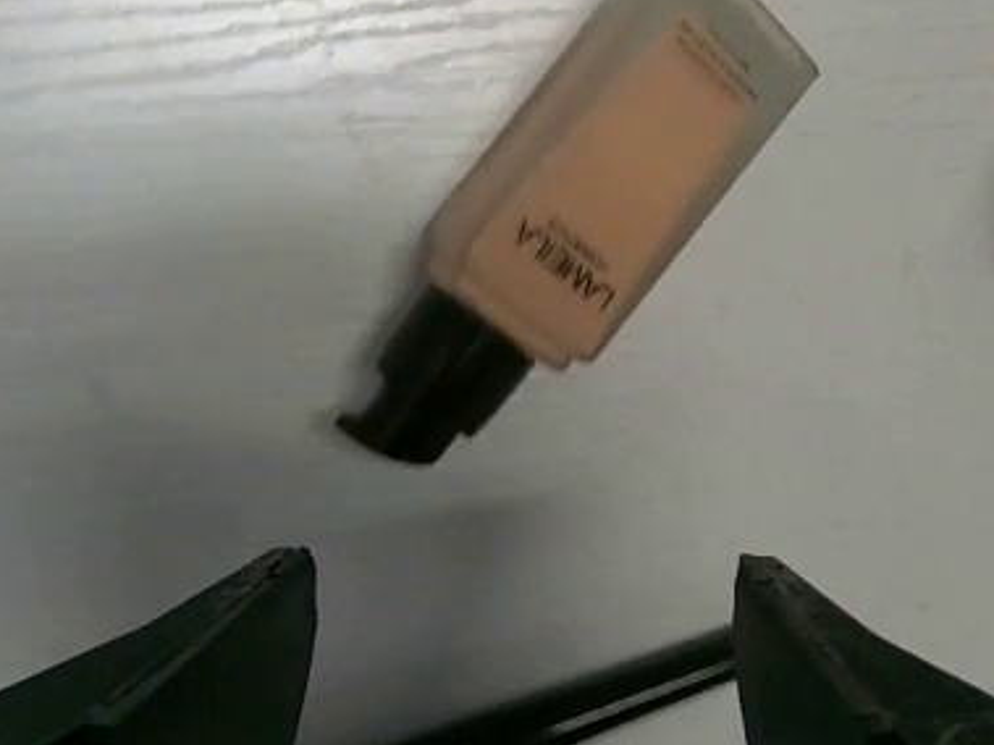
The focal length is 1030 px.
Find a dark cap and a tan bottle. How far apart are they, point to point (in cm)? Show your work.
Dark cap: pixel (452, 365), depth ~ 17.6 cm
Tan bottle: pixel (677, 77), depth ~ 16.6 cm
Gap across the image ~ 5.9 cm
Depth gap = 17.6 - 16.6 = 1.0 cm
Distance = sqrt(gap across the image**2 + depth gap**2) = sqrt(5.9**2 + 1.0**2) = 6.0 cm
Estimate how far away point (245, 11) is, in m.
0.174
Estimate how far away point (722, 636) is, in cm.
23.6
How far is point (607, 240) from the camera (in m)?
0.171
